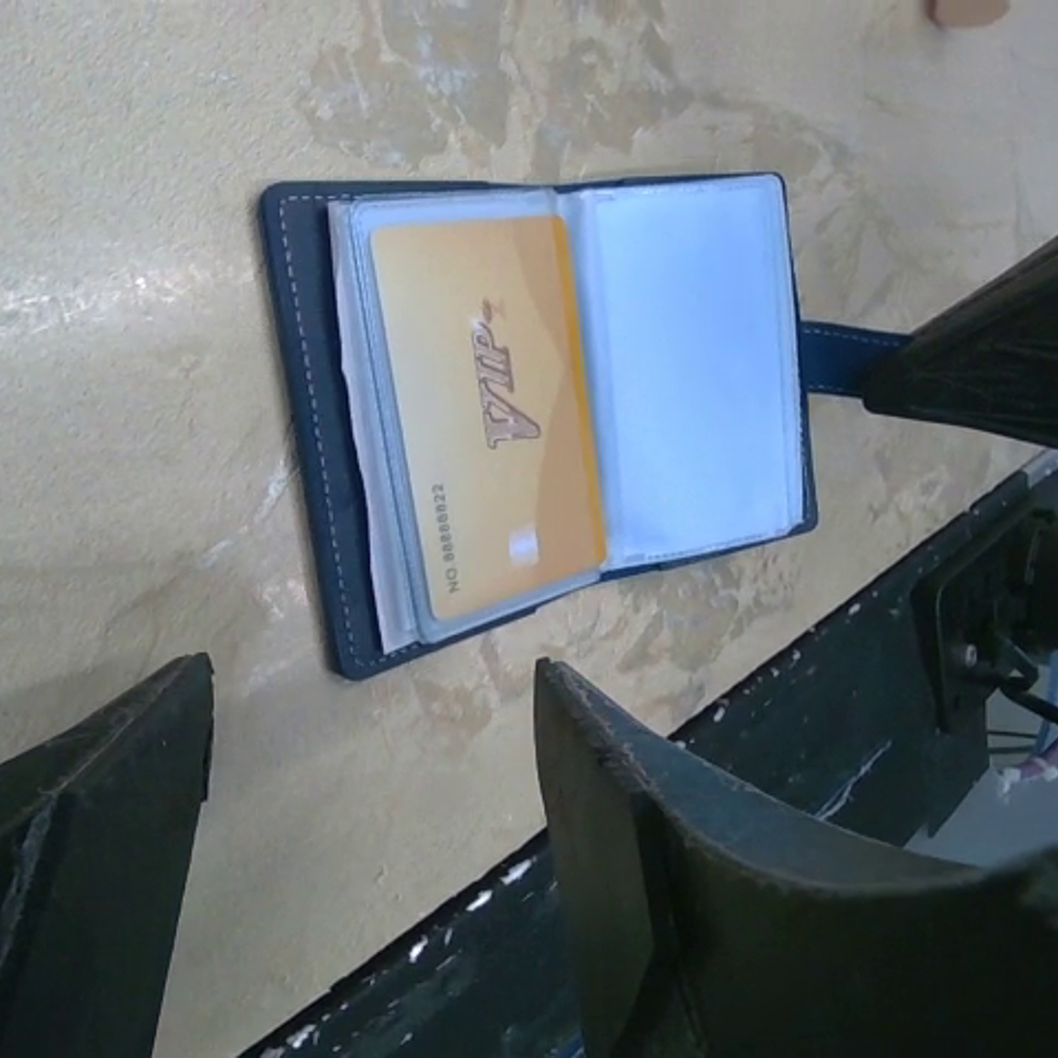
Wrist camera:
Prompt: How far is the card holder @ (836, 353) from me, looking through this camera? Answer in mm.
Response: The card holder @ (836, 353) sits about 245 mm away.

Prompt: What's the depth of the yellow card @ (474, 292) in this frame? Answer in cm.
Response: It's 18.9 cm away.

